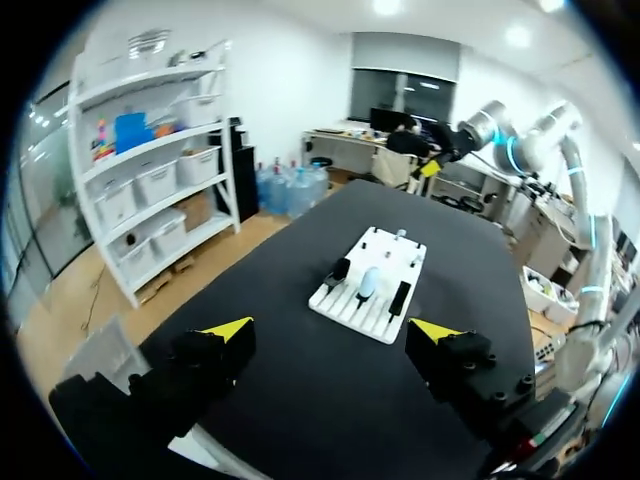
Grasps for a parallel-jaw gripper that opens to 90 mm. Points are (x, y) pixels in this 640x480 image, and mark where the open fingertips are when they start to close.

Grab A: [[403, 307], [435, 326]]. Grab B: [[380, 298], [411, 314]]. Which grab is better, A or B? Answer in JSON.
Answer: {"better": "B", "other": "finger_hits_object"}

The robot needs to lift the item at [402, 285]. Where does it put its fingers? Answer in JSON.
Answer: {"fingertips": [[385, 302], [407, 310]]}

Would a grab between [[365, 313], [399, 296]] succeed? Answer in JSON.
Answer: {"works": false, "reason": "misses"}

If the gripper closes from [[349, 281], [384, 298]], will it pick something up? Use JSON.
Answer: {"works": true}

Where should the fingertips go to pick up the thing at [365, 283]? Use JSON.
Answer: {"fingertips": [[355, 284], [379, 294]]}

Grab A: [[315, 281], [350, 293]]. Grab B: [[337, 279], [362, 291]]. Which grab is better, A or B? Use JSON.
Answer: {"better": "A", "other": "finger_hits_object"}

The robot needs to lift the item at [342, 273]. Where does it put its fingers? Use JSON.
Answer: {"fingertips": [[324, 277], [348, 287]]}

